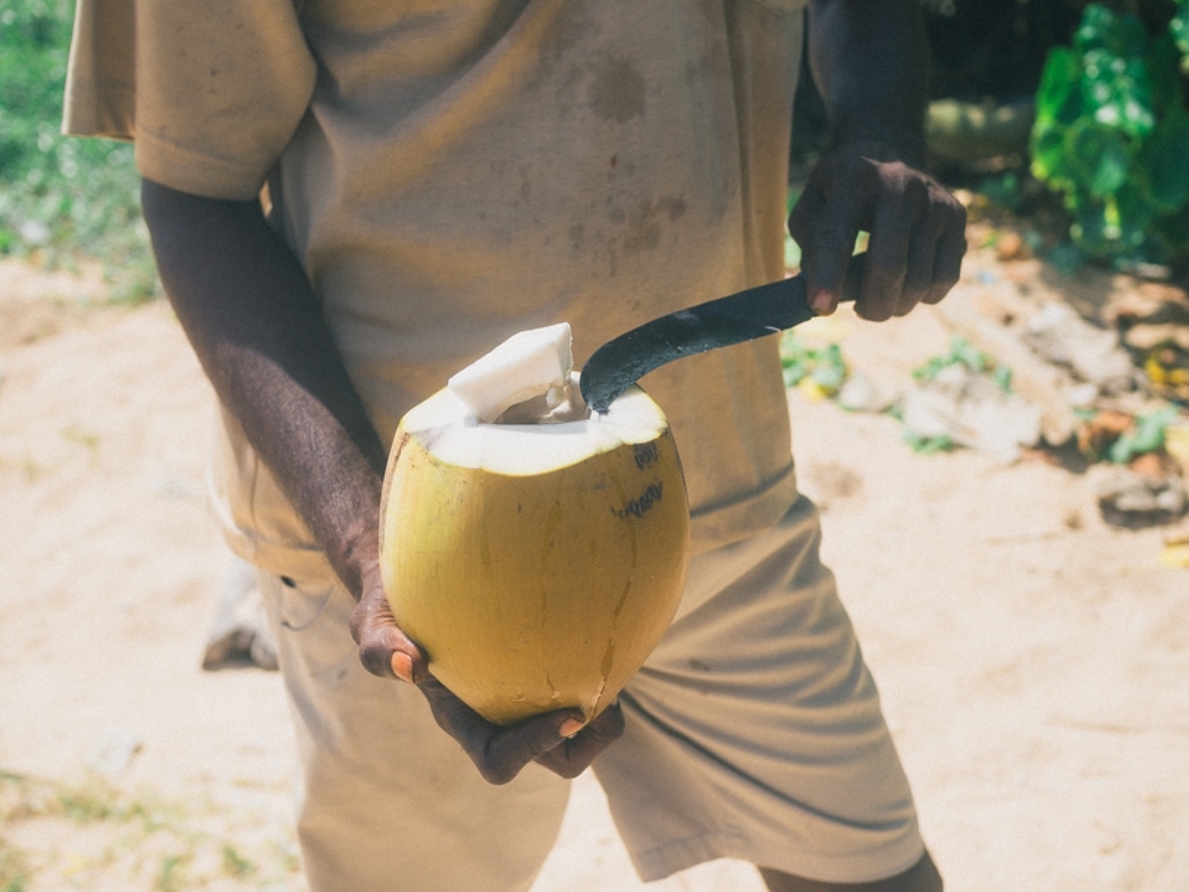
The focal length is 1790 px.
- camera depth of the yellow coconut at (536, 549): 42.4 in.
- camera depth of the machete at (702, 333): 46.6 in.
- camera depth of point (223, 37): 48.9 in.
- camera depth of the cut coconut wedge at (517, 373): 42.7 in.
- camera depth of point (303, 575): 54.1 in.
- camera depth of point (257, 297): 50.8 in.
